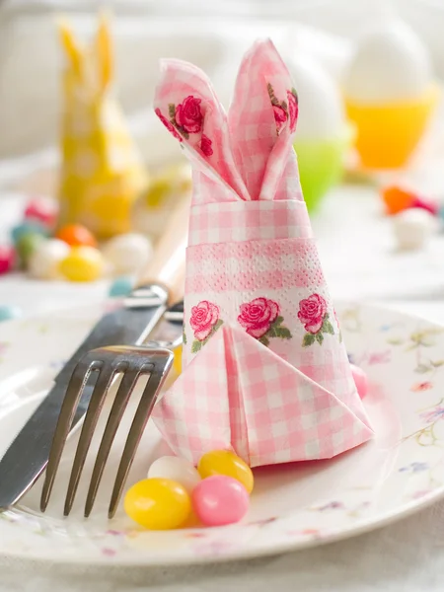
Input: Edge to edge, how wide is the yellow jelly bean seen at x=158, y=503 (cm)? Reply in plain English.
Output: A grasp on the yellow jelly bean seen at x=158, y=503 requires a jaw opening of about 1.3cm.
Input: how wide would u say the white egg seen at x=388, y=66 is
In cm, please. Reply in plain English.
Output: In reality, the white egg seen at x=388, y=66 is 4.2cm wide.
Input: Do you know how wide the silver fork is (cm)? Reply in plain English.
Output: The silver fork has a width of 2.3cm.
